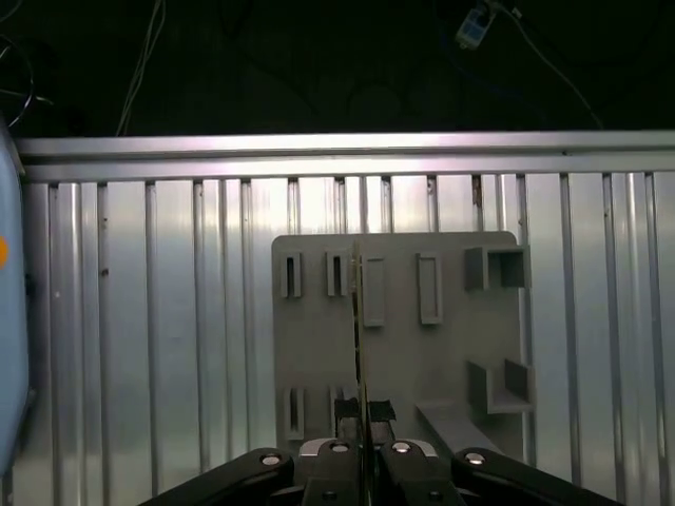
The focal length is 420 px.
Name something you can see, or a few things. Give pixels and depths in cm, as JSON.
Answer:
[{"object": "ribbed aluminium table", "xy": [158, 315], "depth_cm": 34.5}, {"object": "grey holder plate", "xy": [401, 286], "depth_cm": 34.7}]

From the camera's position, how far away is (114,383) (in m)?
0.34

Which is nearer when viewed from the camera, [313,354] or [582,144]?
[313,354]

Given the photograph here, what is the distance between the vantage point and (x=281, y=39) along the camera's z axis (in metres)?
1.19

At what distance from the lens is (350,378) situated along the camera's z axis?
13.48 inches

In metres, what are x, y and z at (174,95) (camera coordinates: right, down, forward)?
(-0.462, -0.462, 1.176)

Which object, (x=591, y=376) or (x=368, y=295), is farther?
(x=591, y=376)

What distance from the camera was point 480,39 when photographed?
3.981 feet

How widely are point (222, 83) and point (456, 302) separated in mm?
1078

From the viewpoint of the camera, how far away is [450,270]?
13.80 inches

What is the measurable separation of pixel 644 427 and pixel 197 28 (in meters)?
1.33

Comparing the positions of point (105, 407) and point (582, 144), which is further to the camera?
point (582, 144)

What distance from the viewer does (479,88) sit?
121.8 centimetres

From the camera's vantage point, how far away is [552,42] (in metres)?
1.24

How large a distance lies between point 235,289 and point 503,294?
227 mm

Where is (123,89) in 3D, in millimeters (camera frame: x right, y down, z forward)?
(-605, -479, 1170)

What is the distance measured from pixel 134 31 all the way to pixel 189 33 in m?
0.16

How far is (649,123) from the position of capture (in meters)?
1.25
